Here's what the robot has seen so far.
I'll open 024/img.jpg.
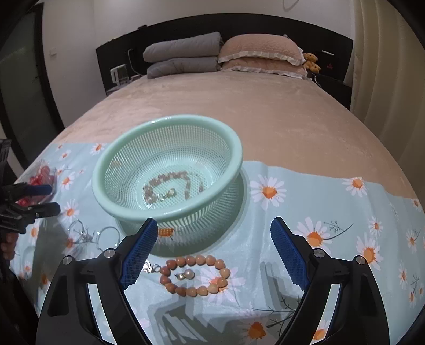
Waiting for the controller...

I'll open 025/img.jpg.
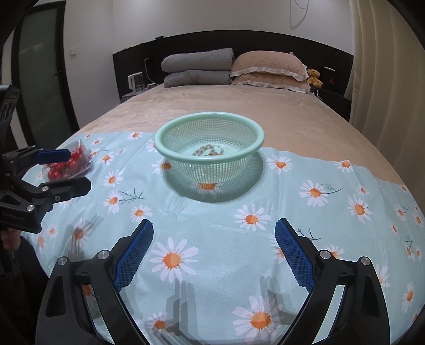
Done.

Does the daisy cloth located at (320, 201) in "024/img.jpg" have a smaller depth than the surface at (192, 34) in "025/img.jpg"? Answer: Yes.
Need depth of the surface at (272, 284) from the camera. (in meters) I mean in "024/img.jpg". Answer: Around 0.144 m.
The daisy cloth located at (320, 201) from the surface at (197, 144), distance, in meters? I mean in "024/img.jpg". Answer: Around 0.228 m.
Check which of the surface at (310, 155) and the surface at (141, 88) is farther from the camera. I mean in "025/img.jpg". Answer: The surface at (141, 88).
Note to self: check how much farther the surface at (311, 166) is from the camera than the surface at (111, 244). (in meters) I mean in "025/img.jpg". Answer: Around 0.120 m.
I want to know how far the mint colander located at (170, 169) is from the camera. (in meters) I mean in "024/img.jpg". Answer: Around 0.289 m.
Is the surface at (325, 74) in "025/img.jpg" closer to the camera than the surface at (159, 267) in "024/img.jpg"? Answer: No.
